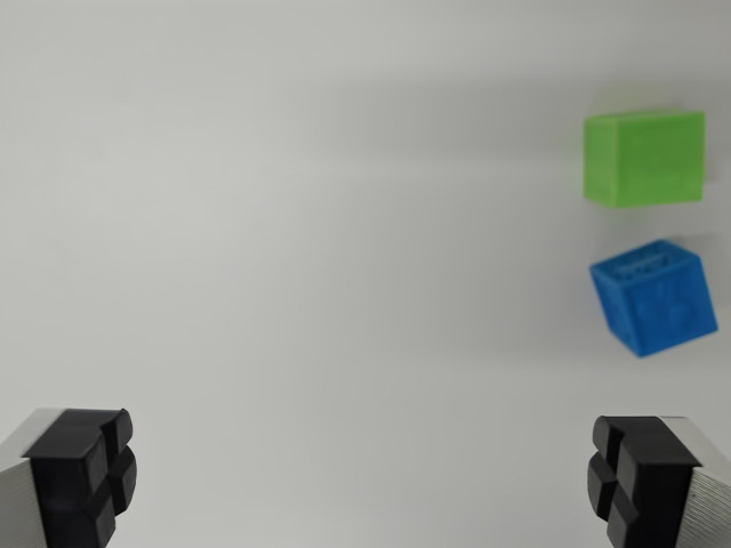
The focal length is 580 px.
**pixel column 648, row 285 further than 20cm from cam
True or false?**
true

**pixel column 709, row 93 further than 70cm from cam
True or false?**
false

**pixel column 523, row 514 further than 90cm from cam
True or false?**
false

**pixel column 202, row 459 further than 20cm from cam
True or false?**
true

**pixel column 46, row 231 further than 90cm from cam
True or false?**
false

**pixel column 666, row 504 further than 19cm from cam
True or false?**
false

